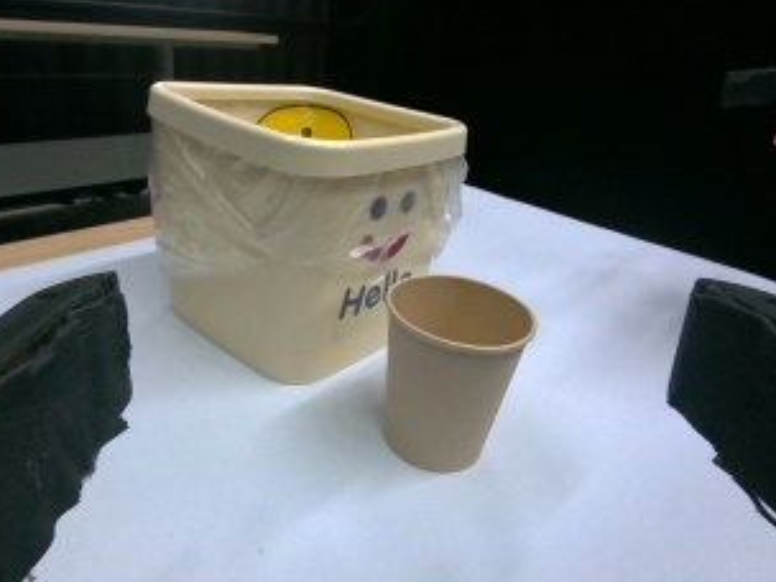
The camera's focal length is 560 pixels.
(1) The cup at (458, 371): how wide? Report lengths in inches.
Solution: 2.3
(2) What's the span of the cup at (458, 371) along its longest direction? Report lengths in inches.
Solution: 4.0
